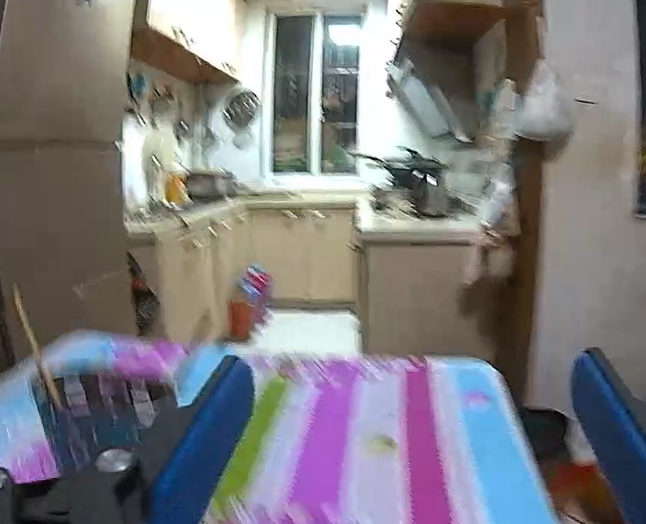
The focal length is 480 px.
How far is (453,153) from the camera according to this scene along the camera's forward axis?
263.3cm

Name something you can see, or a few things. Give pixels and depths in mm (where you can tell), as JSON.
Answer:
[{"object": "bowl", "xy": [591, 495], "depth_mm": 1160}, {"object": "thin wooden stick", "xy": [31, 338], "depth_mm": 396}, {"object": "dark mesh holder", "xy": [98, 413]}]

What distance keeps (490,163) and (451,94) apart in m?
0.445

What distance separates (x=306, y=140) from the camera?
3704 mm

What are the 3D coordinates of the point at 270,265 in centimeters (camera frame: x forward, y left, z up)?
(335.0, 37.0, -2.3)

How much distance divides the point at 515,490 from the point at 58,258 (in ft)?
3.703

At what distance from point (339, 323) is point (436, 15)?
6.573 ft

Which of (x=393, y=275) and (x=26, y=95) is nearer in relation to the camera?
(x=26, y=95)

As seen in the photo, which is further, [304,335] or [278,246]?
[278,246]

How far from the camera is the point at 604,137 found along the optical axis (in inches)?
53.22

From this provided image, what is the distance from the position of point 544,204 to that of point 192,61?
7.308ft

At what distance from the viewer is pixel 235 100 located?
354.9 centimetres

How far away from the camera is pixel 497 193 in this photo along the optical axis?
1.526 m

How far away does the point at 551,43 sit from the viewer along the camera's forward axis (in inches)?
51.16

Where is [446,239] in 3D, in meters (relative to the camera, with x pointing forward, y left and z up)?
(1.748, -0.460, 0.084)

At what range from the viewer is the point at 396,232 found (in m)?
1.767

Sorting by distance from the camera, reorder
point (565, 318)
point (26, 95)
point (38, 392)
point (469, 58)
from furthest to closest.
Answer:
1. point (469, 58)
2. point (565, 318)
3. point (26, 95)
4. point (38, 392)

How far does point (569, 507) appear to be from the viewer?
3.835 feet
